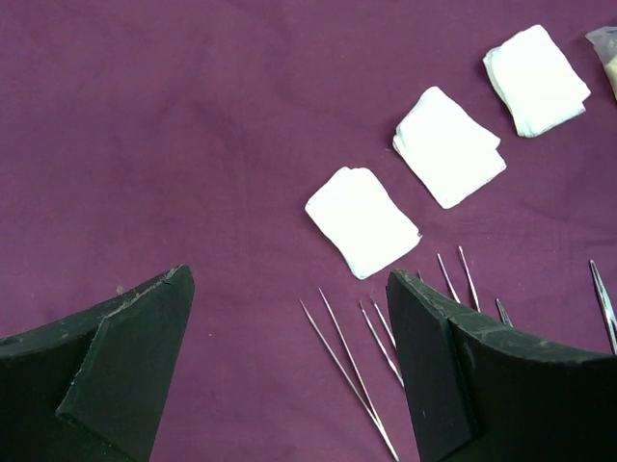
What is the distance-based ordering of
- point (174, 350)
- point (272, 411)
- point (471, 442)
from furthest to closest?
point (272, 411), point (174, 350), point (471, 442)

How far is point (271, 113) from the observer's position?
27.4 centimetres

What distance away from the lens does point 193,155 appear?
0.271m

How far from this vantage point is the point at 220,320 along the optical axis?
0.266 metres

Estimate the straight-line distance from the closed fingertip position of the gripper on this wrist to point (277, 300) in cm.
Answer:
12.2

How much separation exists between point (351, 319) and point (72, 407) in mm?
211

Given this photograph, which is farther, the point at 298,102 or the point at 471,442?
the point at 298,102

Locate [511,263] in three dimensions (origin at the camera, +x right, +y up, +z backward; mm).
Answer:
(153, -21, -273)

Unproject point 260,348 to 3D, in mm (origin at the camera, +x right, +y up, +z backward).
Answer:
(-28, -80, -265)

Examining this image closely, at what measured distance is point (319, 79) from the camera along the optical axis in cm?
27.7

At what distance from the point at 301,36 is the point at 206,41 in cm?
7.0

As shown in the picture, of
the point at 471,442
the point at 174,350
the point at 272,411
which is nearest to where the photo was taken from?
the point at 471,442

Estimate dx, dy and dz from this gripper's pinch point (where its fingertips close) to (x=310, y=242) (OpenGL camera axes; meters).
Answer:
(0.012, 0.011, -0.121)

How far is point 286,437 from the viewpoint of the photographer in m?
0.261

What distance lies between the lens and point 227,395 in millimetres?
262

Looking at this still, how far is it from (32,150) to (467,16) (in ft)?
1.099

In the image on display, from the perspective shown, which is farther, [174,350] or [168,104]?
[168,104]

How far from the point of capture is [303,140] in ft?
0.899

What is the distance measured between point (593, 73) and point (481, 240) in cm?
15.4

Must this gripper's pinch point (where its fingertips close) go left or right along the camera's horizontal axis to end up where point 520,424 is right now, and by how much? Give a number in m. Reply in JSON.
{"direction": "right", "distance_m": 0.041}

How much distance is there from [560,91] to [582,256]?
4.75 inches

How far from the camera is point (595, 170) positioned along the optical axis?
0.279 m

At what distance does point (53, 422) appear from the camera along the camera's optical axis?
6.9cm

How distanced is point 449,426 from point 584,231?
0.263 metres

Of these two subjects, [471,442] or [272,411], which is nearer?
[471,442]

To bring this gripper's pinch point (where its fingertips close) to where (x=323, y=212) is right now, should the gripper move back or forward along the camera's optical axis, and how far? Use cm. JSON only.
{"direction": "forward", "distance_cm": 11.0}

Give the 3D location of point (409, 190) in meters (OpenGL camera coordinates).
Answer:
(0.078, 0.032, -0.274)
